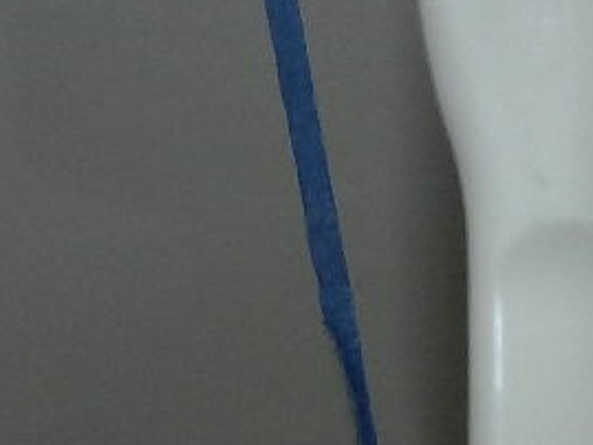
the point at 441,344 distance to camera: 310 millimetres
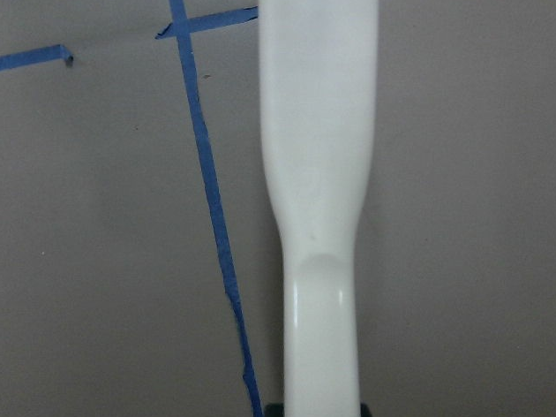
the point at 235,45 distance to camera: 296 millimetres
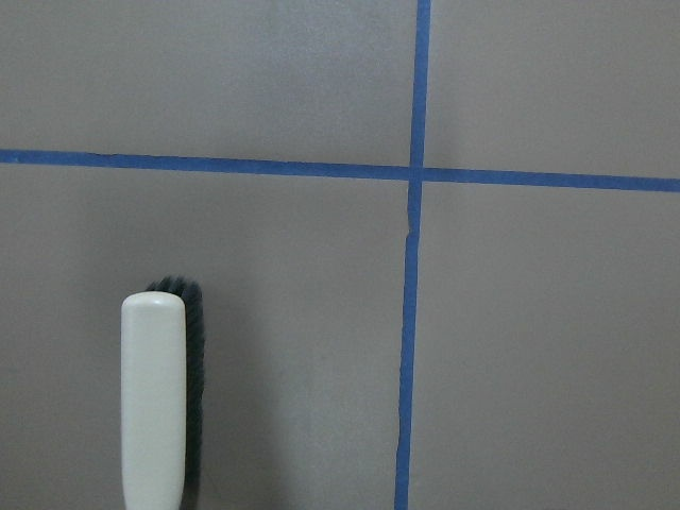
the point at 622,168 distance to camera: 368 millimetres
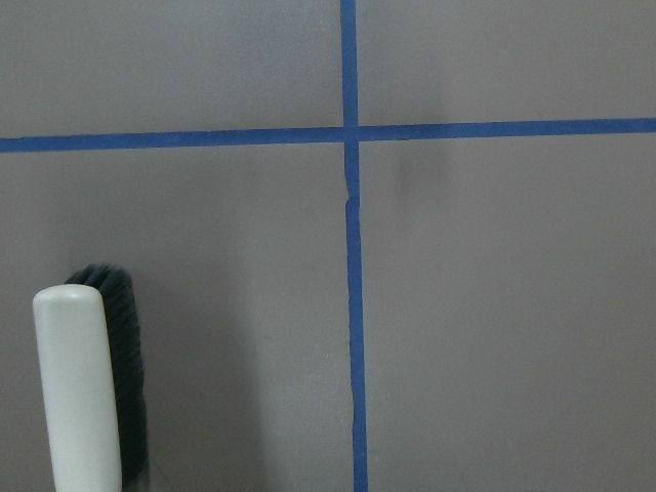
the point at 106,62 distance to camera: 312 millimetres
